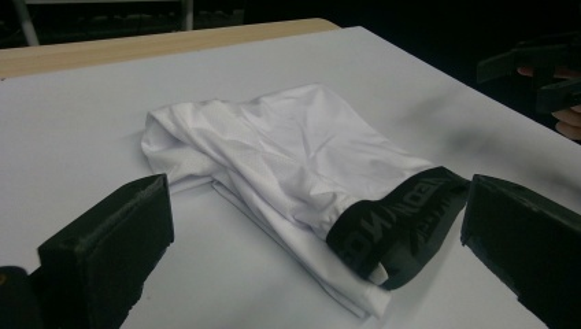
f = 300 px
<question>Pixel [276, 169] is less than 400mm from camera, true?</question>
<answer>Yes.</answer>
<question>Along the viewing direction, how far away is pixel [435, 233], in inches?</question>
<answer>7.8in.</answer>
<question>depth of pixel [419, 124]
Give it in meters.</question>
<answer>0.387m.</answer>
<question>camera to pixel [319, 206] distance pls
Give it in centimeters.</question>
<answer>20.3cm.</answer>
